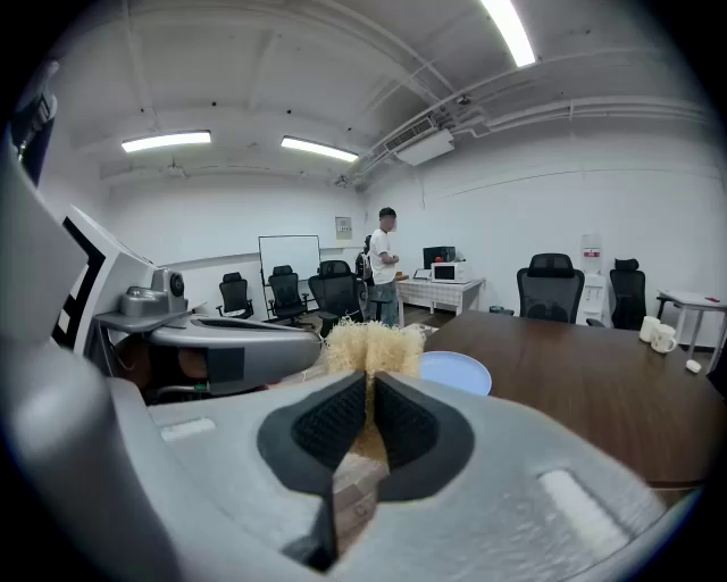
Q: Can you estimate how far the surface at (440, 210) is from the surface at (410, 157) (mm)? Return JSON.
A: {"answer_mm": 1120}
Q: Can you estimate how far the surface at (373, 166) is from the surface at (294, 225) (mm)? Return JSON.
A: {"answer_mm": 2096}
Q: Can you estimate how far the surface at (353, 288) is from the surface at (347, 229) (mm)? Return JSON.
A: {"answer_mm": 2902}
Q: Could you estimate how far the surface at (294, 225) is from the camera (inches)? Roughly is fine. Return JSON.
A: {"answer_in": 138}
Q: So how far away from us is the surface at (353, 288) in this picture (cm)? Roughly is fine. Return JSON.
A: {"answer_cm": 182}
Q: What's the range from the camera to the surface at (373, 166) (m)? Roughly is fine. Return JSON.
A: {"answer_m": 3.20}
